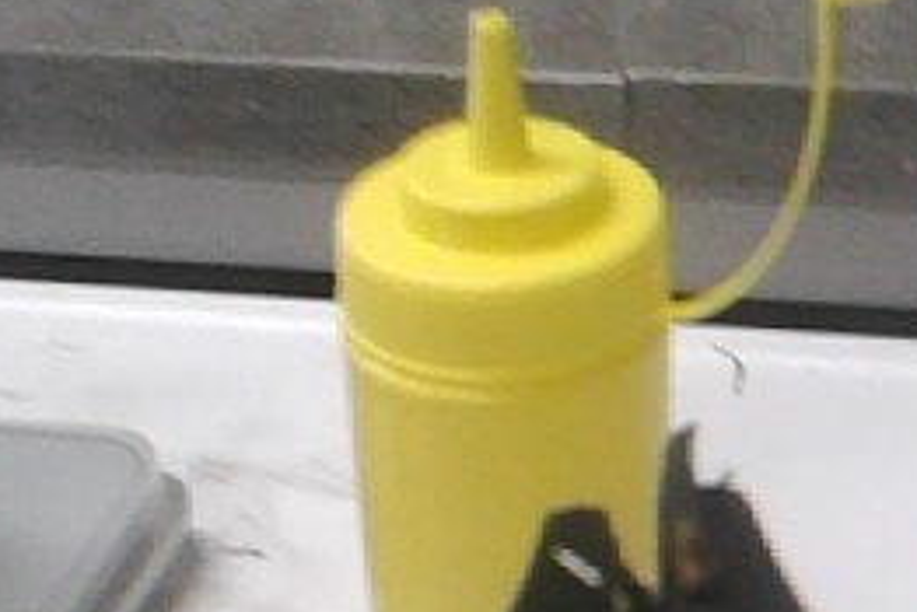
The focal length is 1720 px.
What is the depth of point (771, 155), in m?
0.540
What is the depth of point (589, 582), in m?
0.099
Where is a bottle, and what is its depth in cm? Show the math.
Pixel: (502, 246)
Opposite edges: (338, 238), (666, 369)
Apparent span = √((666 - 338)² + (369 - 238)²) = 353 px
Physical span ≈ 6.7 cm
Depth = focal length · physical span / apparent span = 1720 · 6.7 / 353 = 32.6 cm
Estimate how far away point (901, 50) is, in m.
0.551
